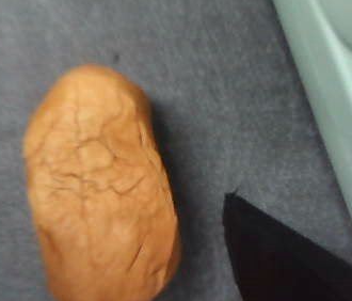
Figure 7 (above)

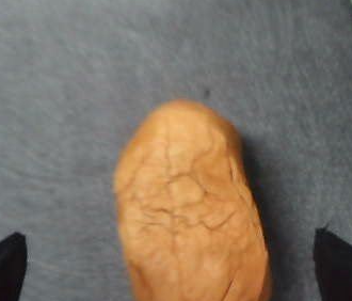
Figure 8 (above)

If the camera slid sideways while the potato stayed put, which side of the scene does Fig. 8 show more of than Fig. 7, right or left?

left

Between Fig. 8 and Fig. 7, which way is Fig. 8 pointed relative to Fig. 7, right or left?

left

